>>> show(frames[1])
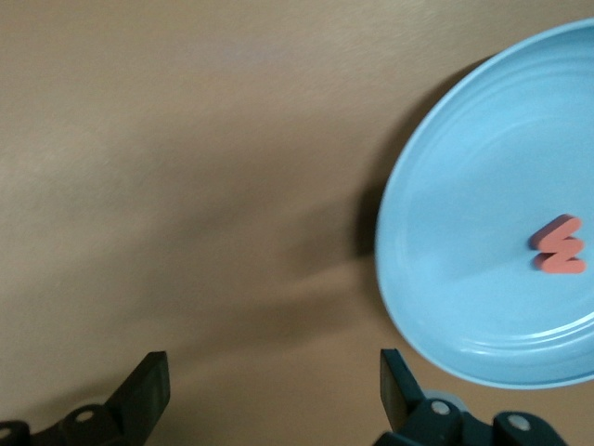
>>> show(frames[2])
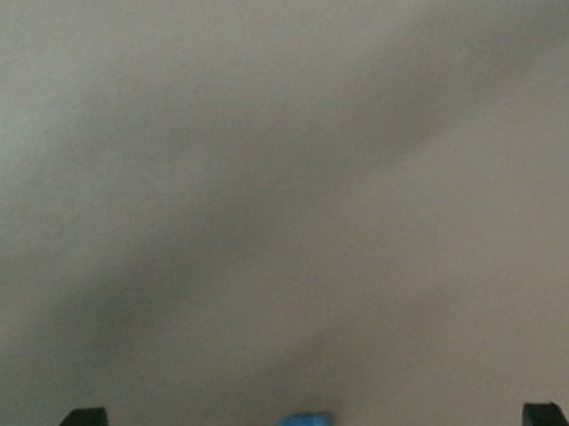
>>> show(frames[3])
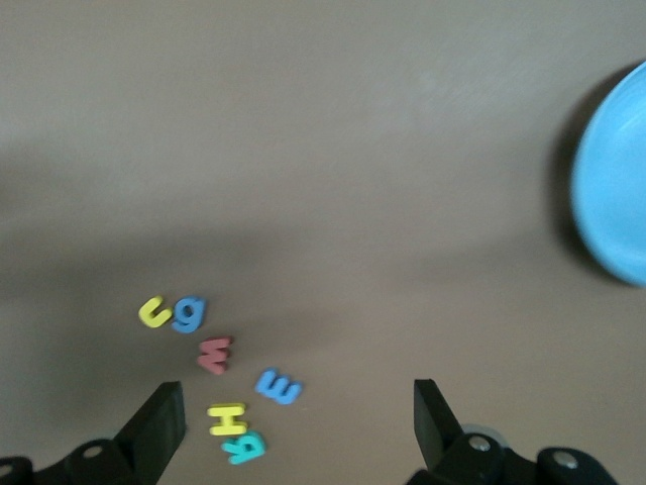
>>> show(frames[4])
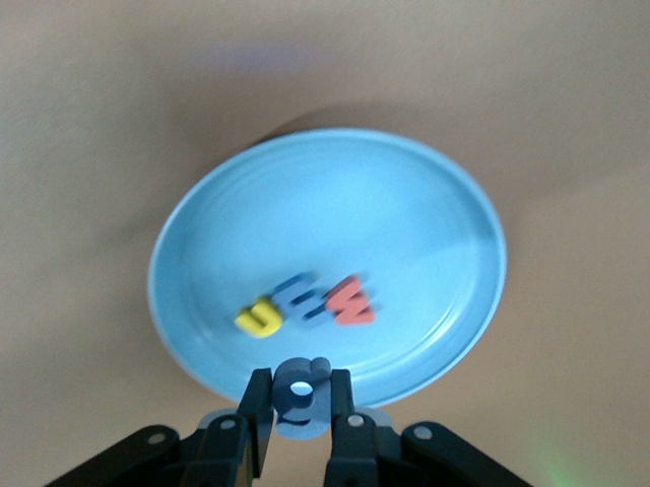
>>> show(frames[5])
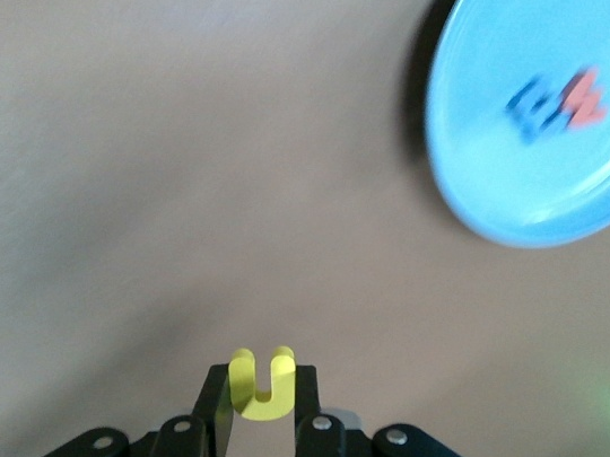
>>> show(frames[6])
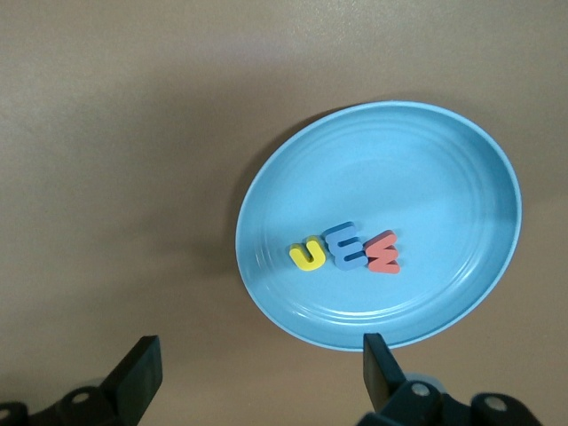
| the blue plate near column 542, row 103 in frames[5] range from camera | 266 mm |
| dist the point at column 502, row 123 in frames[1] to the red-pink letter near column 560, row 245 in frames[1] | 77 mm |
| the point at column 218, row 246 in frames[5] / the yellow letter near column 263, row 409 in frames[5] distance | 135 mm |
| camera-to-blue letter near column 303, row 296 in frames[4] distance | 238 mm |
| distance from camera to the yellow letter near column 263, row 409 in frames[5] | 150 mm |
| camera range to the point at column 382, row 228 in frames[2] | 280 mm |
